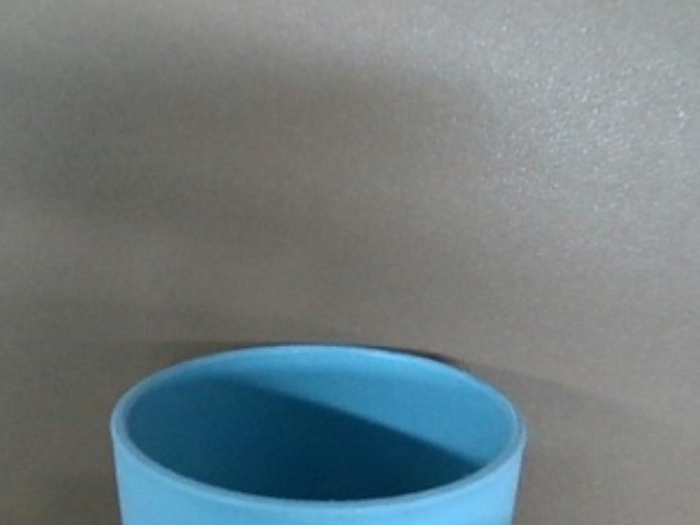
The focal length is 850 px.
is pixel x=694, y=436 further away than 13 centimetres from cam yes
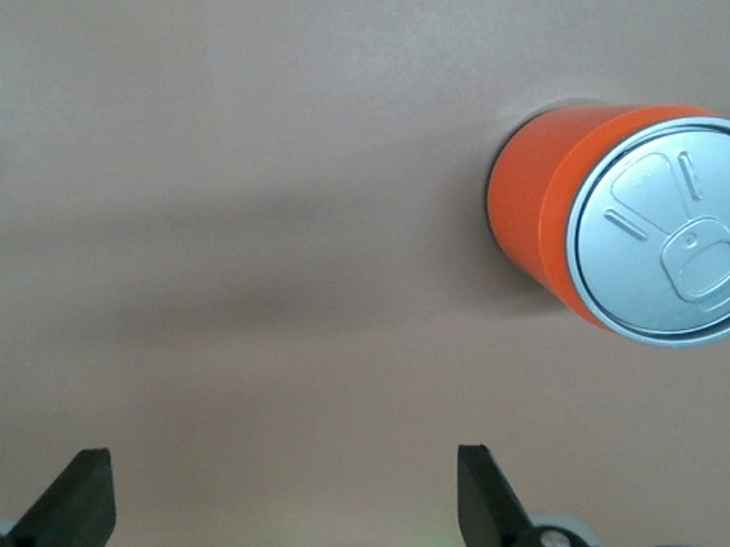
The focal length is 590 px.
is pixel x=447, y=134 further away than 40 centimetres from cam yes
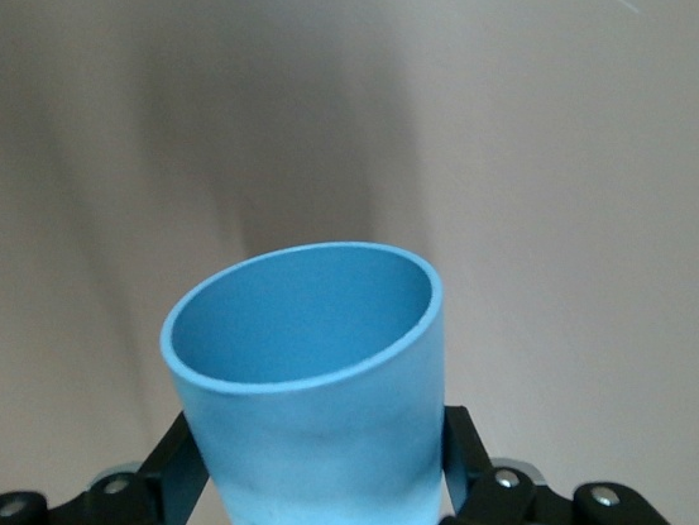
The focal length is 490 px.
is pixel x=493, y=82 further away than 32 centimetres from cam no
